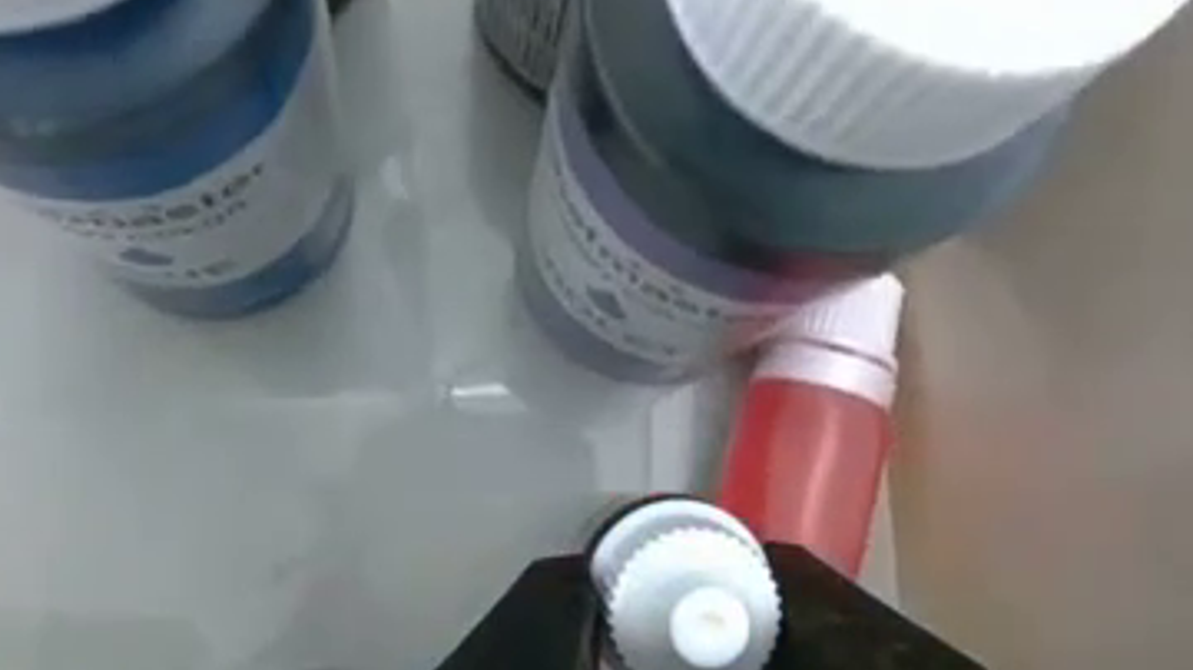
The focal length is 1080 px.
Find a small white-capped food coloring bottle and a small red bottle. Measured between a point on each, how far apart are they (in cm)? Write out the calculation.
Small white-capped food coloring bottle: pixel (681, 608), depth ≈ 8.4 cm
Small red bottle: pixel (806, 452), depth ≈ 12.5 cm
Offset in the image plane ≈ 2.1 cm
Depth offset = 12.5 - 8.4 = 4.1 cm
Straight-line distance = sqrt(offset in the image plane^2 + depth offset^2) = sqrt(2.1^2 + 4.1^2) = 4.6 cm
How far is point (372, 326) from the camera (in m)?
0.144
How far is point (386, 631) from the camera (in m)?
0.140
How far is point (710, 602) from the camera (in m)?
0.084
